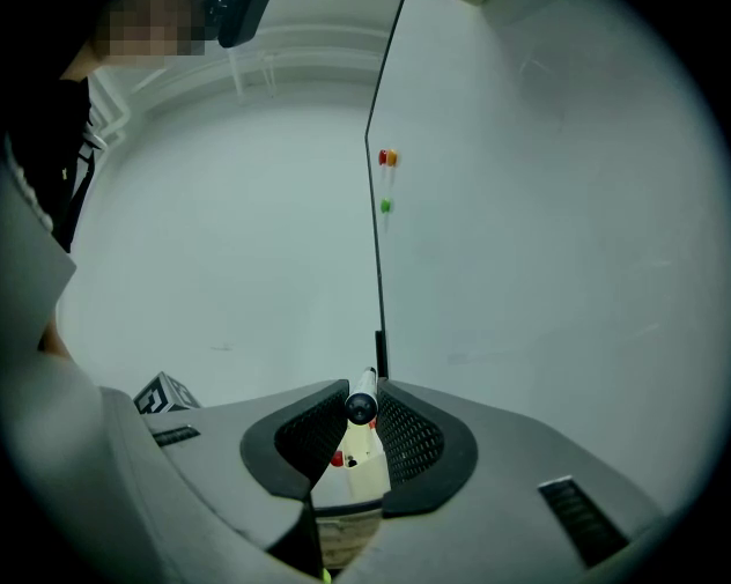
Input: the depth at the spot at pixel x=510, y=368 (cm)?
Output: 7.9
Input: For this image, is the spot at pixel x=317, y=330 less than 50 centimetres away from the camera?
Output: Nope
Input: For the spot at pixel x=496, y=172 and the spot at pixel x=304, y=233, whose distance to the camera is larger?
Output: spot at pixel x=304, y=233
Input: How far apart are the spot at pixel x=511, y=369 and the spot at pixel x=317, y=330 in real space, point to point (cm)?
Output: 74.0
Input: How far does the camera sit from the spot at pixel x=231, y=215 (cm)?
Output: 74.0
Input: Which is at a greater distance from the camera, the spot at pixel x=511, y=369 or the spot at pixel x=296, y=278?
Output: spot at pixel x=296, y=278
